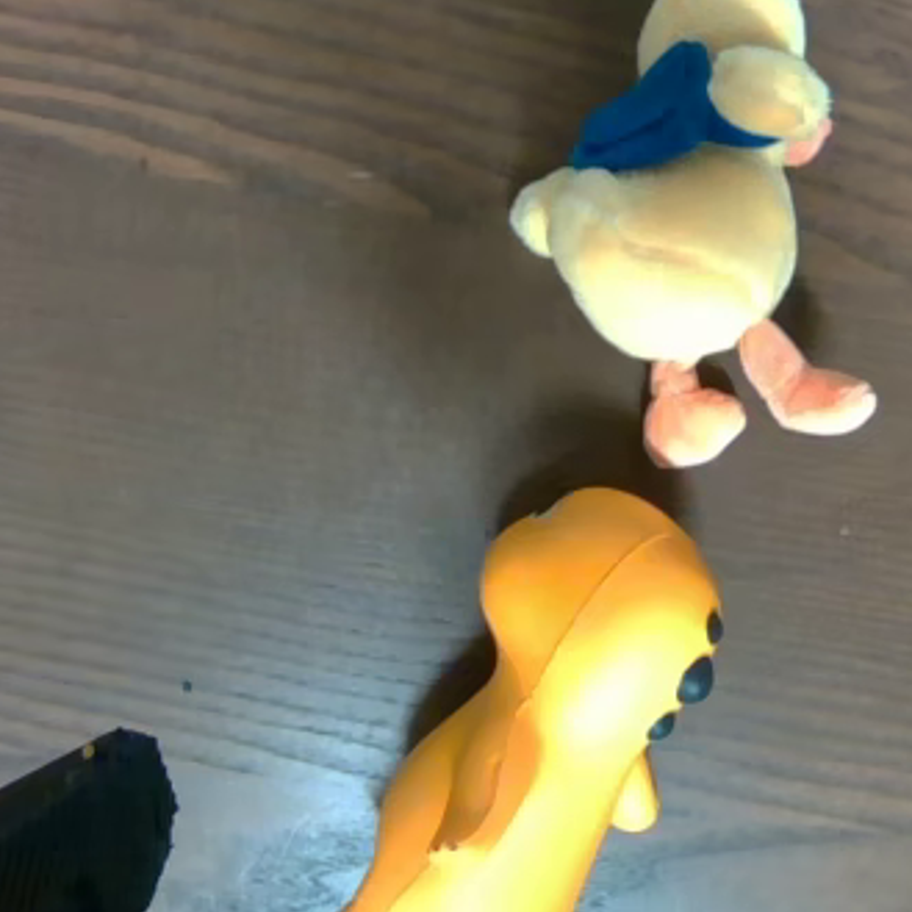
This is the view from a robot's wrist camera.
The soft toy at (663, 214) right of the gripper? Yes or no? yes
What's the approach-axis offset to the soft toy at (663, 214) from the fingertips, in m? 0.165 meters
